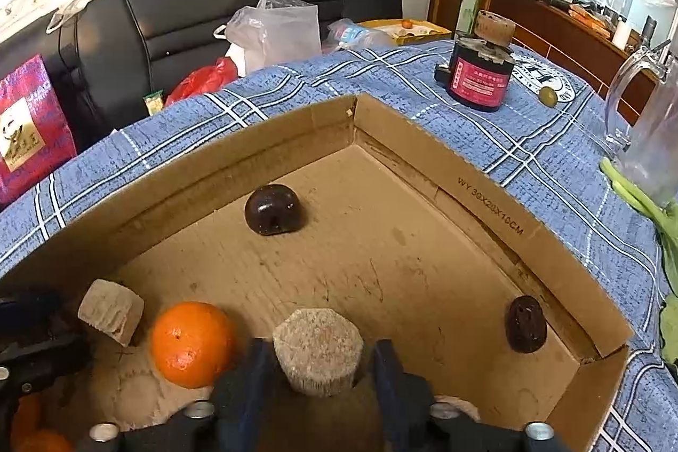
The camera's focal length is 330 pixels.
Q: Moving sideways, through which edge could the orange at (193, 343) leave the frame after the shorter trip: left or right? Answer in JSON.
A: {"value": "left"}
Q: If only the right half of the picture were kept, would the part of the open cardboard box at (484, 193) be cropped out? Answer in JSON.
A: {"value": "no"}
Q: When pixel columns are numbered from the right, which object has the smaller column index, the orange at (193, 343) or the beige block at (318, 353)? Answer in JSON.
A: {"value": "the beige block"}
